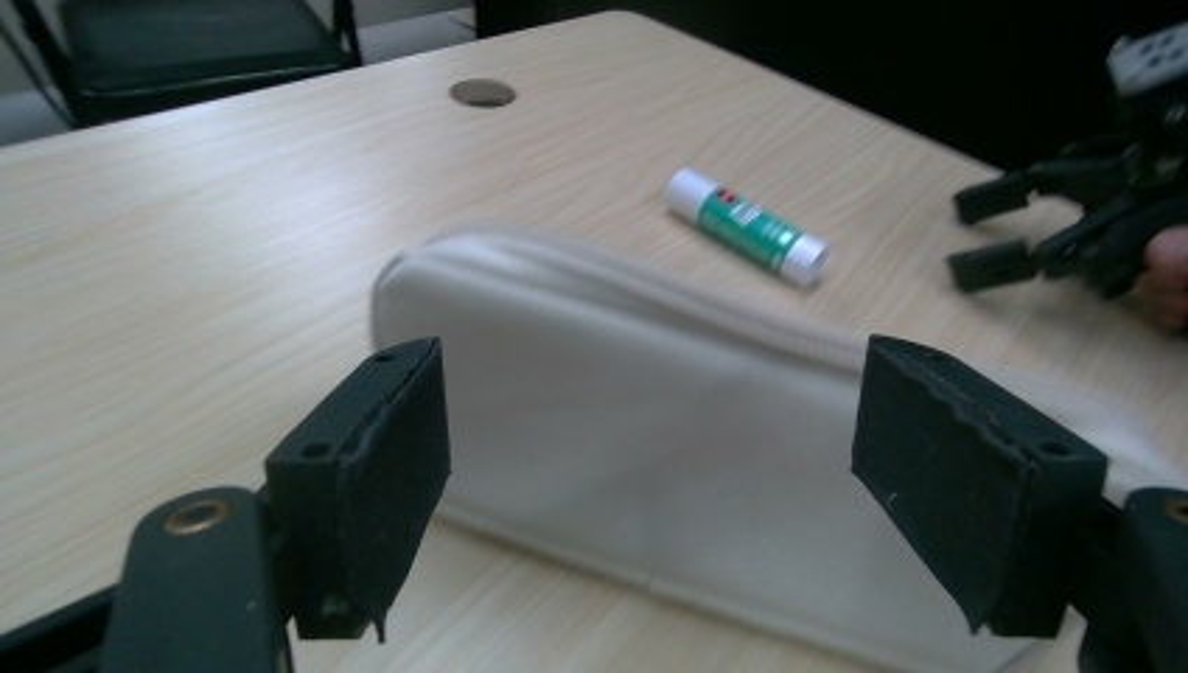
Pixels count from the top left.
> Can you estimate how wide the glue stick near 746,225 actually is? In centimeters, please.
2.6 cm
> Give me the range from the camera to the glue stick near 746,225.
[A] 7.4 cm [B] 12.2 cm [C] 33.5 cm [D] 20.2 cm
C
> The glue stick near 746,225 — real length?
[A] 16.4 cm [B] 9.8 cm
B
